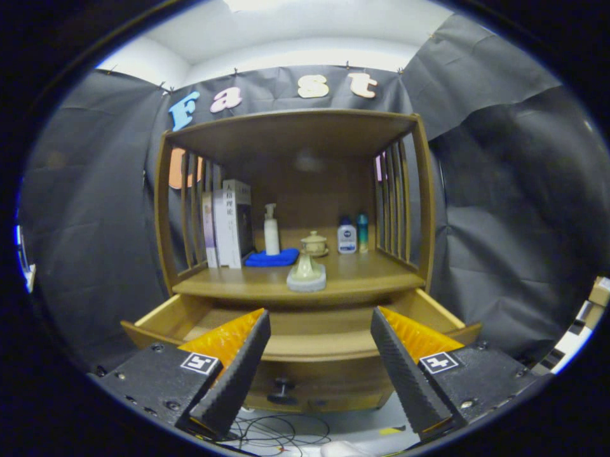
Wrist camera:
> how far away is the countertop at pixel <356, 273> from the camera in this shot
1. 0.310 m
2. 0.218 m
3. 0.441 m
3
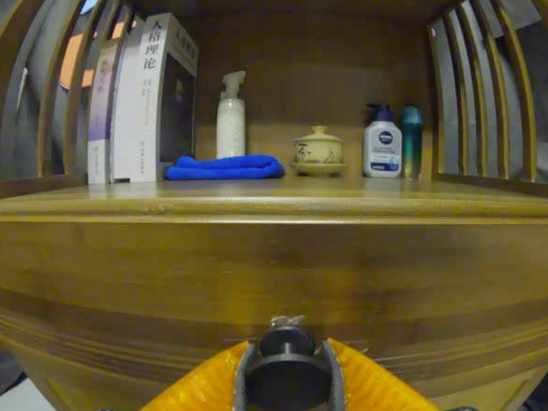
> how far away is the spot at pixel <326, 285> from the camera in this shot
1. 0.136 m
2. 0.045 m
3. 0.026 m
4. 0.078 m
1
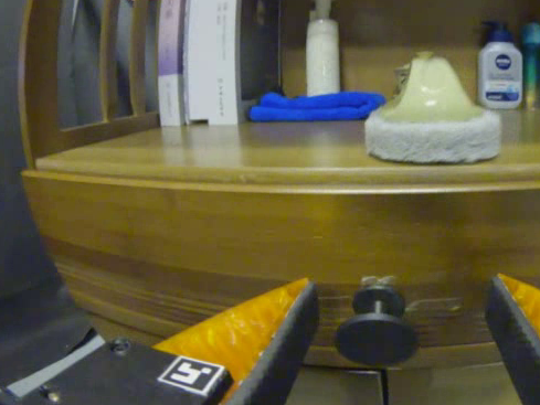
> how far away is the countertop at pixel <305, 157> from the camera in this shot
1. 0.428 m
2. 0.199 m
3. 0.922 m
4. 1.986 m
2
